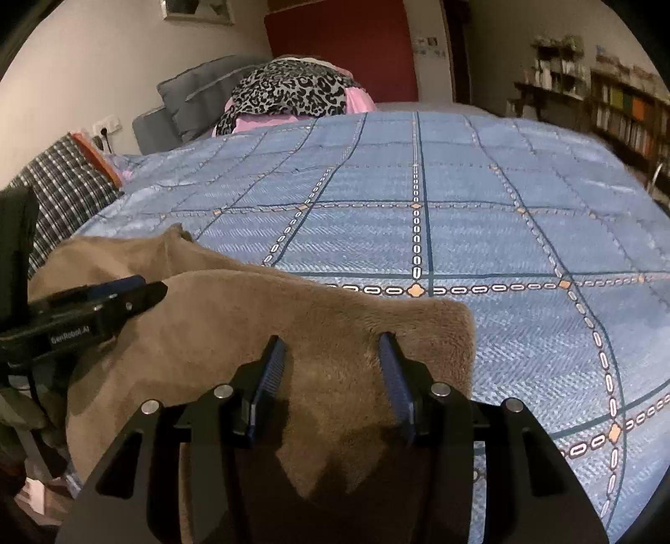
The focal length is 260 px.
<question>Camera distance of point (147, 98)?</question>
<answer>Roughly 93.8 cm</answer>
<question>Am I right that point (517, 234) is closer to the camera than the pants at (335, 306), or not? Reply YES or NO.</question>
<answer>NO</answer>
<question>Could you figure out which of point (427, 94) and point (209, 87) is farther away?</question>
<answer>Point (427, 94)</answer>
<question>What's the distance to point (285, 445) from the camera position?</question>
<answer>Roughly 9.0 cm</answer>
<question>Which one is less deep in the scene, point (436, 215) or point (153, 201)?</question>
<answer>Point (436, 215)</answer>
